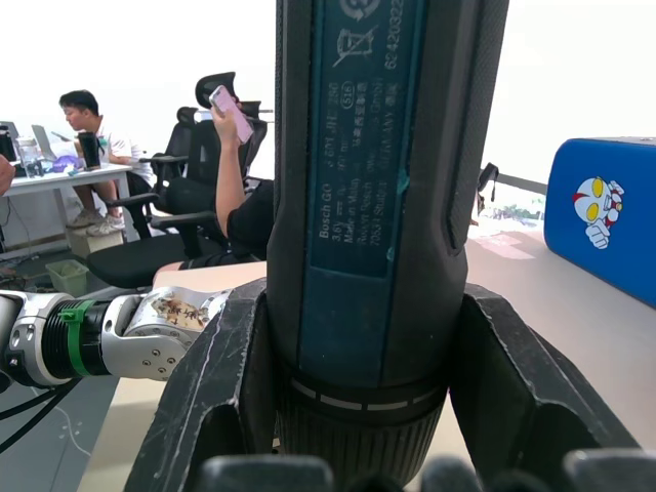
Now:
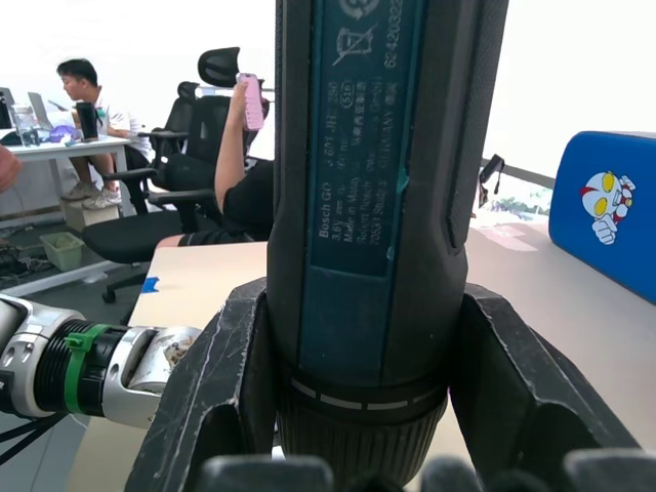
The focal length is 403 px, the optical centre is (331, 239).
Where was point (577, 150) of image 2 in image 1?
[566, 157]
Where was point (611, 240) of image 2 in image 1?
[605, 244]
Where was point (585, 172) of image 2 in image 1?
[576, 179]
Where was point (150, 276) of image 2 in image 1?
hidden
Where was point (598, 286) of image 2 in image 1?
[594, 291]
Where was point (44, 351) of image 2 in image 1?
moved
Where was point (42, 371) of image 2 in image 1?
moved
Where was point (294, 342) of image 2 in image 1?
on the gripper
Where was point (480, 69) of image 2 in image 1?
on the gripper
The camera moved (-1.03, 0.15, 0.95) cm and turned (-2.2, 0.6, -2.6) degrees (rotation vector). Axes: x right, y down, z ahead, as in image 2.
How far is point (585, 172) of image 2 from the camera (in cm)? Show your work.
Match in image 1: (576, 179)
Lens distortion: small
Without the rotation = (576, 179) rotated by (2.2, -0.6, 2.6) degrees = (574, 175)
Disparity in x = 574 - 585 = -11 px
Pixels from centre = 574 - 331 = 243 px
Depth = (focal length * move right - pixels from centre * move ahead) / disparity = (403 * (-1.03) - 243 * 0.95) / (-11) = (-415.09 - 230.85) / (-11) = -645.94 / (-11) = 58.7 cm
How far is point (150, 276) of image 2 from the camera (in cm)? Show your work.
Match in image 1: hidden, so can't triangulate
Estimated depth: about 51.9 cm
